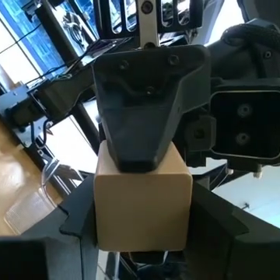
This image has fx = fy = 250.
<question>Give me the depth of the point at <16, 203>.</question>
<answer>46 centimeters</answer>
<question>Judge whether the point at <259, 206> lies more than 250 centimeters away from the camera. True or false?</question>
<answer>true</answer>
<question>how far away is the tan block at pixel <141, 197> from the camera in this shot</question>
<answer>8 centimeters</answer>
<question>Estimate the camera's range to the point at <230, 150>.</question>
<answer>20 centimeters</answer>
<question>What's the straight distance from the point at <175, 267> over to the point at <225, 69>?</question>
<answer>68 centimeters</answer>
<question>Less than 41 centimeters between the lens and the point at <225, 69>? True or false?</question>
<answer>true</answer>
